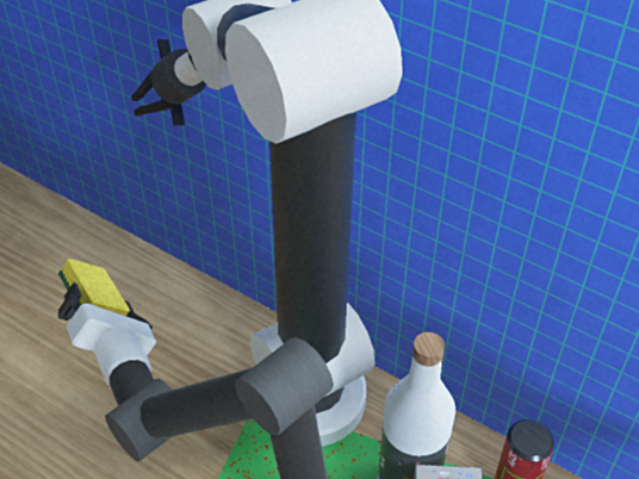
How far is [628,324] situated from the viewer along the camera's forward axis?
125.7cm

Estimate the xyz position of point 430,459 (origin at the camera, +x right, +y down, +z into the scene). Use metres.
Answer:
(0.122, 0.241, 0.984)

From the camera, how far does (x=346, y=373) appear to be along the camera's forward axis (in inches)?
42.68

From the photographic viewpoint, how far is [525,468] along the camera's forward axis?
1.004m

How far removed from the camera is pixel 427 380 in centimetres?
90.7

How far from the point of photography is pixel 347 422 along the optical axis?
113.5 centimetres

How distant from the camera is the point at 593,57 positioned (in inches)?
40.15

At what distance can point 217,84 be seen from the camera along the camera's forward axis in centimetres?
112.2

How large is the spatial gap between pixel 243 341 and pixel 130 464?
230 millimetres

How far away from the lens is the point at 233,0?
1.102m

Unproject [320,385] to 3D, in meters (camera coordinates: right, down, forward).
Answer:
(0.001, 0.124, 0.763)

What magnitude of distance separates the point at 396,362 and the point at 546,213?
54.9 cm

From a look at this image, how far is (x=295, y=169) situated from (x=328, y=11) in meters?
0.154

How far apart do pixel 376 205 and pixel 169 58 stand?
39.4 cm

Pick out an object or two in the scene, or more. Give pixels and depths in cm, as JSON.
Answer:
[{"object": "bottle", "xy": [414, 424], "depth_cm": 94.1}, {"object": "can", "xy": [522, 465], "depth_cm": 100.1}, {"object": "sponge", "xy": [93, 286], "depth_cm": 107.1}]
